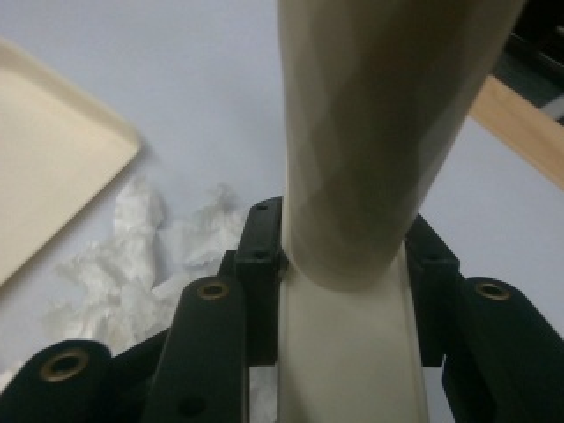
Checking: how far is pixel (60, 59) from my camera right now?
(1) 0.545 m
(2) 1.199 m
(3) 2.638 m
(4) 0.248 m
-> 4
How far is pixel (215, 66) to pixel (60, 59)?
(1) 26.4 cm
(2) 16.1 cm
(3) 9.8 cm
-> 3
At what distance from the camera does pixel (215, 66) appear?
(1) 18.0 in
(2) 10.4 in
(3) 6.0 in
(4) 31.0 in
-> 2
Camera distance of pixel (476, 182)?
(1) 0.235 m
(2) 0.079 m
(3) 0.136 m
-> 1
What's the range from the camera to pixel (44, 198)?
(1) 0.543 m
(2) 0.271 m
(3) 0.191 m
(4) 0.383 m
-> 3
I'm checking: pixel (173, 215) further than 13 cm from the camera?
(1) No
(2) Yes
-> 2
